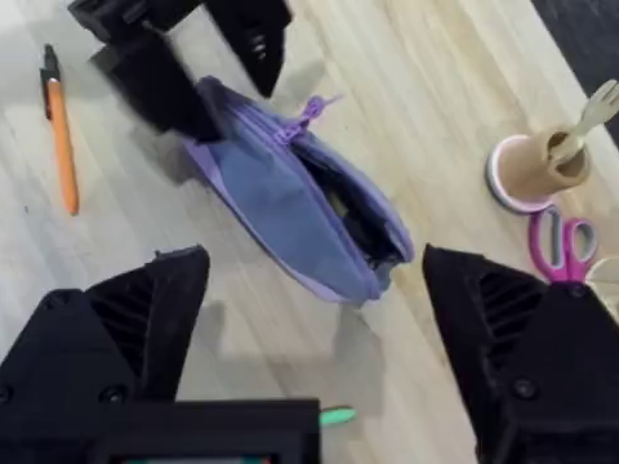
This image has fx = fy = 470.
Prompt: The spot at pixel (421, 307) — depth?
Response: The camera is 17.1 inches from the spot at pixel (421, 307).

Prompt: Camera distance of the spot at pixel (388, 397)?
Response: Its depth is about 16.2 inches.

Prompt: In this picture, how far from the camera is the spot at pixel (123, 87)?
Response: Somewhere near 11.2 inches.

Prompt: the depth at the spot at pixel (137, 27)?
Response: About 10.2 inches from the camera.

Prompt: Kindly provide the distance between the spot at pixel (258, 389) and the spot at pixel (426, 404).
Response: Just about 5.9 inches.

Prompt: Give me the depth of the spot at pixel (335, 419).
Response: 15.5 inches.

